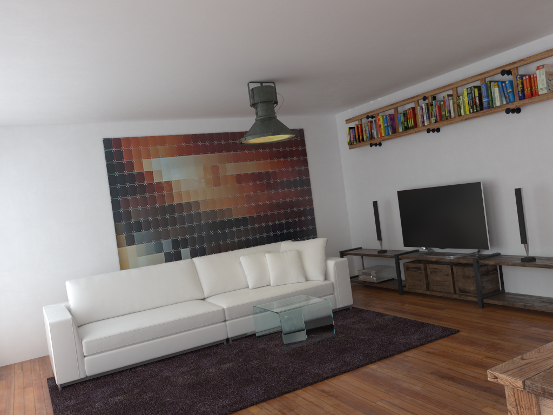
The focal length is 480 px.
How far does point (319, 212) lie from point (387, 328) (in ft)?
8.89

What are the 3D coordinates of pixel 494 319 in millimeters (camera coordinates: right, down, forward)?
(2013, 1035, 4424)

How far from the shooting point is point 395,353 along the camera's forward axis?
3833mm

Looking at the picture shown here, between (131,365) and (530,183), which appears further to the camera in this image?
(530,183)

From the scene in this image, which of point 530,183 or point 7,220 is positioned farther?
point 7,220

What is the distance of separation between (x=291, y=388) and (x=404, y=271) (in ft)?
9.42

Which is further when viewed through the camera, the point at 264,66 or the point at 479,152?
the point at 479,152

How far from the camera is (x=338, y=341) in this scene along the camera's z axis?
4.30 metres

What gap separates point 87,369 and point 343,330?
7.64ft

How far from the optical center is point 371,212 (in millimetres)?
6731

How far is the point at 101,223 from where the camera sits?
553cm

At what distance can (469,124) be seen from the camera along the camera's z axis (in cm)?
515

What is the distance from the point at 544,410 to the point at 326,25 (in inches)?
106

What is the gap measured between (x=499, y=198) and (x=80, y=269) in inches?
181

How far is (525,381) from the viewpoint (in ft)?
4.62

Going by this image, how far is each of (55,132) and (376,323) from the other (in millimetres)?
4024

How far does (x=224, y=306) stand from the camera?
4.70m

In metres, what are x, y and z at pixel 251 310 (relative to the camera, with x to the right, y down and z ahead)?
(-0.25, 1.03, 4.81)

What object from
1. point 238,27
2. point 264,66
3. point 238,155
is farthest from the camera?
point 238,155

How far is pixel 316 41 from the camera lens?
3.63 m

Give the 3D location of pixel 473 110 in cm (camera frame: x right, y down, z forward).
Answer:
(201, -99, 487)

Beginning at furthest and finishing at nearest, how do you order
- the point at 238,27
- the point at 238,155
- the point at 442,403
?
the point at 238,155 → the point at 238,27 → the point at 442,403

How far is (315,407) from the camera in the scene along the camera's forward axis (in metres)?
3.09
